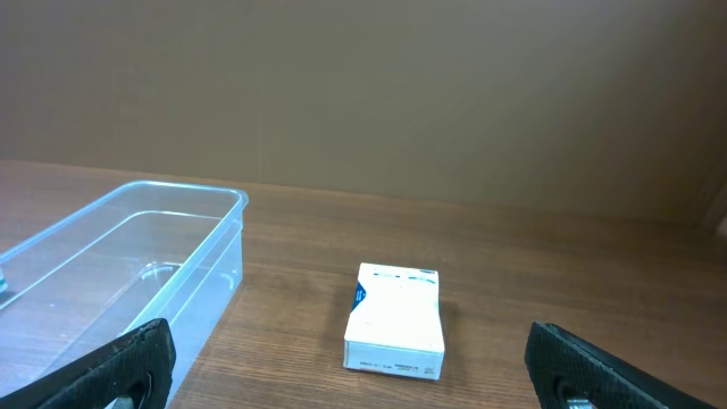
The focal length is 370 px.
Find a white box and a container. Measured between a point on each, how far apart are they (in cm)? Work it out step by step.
White box: at (394, 340), depth ≈ 29.4 cm
Container: at (134, 261), depth ≈ 38.5 cm
Offset in the image plane ≈ 26.9 cm
Depth offset = 38.5 − 29.4 = 9.1 cm
Total distance = √(offset in the image plane² + depth offset²) = √(26.9² + 9.1²) = 28.4 cm
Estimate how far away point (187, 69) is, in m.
0.579
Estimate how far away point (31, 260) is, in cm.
28.0
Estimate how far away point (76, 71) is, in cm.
59.1
